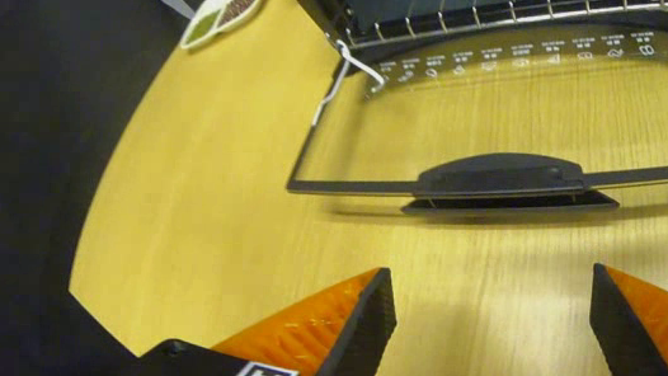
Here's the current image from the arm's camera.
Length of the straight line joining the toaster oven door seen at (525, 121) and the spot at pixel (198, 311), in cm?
About 28.6 cm apart.
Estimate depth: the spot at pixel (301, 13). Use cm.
It's roughly 41.9 cm from the lens.
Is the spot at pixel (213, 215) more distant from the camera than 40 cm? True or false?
false
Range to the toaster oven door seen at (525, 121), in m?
0.217 m.
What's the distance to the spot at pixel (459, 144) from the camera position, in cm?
Around 23.5 cm.
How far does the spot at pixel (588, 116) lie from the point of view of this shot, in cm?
About 19.5 cm.
